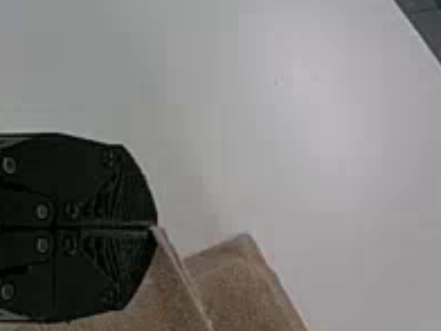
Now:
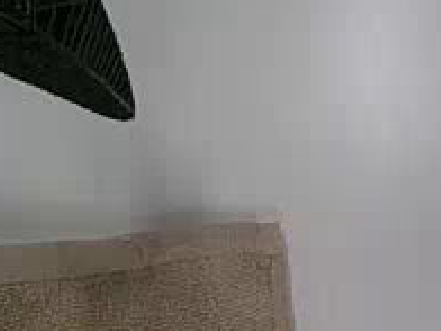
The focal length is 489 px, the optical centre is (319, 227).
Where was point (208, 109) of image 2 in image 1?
[138, 59]
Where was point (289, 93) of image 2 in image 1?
[189, 39]
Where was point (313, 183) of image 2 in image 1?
[226, 85]
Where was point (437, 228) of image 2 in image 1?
[329, 93]
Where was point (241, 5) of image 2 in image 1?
out of view
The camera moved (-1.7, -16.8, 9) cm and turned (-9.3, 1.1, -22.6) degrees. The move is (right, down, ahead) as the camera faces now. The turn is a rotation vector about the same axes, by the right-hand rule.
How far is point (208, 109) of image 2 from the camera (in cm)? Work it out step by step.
Match in image 1: (138, 59)
Lens distortion: small
Without the rotation = (138, 59) rotated by (9.3, -1.1, 22.6) degrees = (214, -101)
Disparity in y = -101 - 109 = -210 px
Pixels from centre = -101 - 227 = -328 px
Depth = (focal length · move down - pixels from centre · move ahead) / disparity = (489 · (-16.8) - (-328) · 9) / (-210) = (-8215.2 - (-2952)) / (-210) = -5263.2 / (-210) = 25.1 cm
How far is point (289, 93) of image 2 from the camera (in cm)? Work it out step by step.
Match in image 1: (189, 39)
Lens distortion: small
Without the rotation = (189, 39) rotated by (9.3, -1.1, 22.6) degrees = (274, -101)
Disparity in y = -101 - 93 = -194 px
Pixels from centre = -101 - 227 = -328 px
Depth = (focal length · move down - pixels from centre · move ahead) / disparity = (489 · (-16.8) - (-328) · 9) / (-194) = (-8215.2 - (-2952)) / (-194) = -5263.2 / (-194) = 27.1 cm
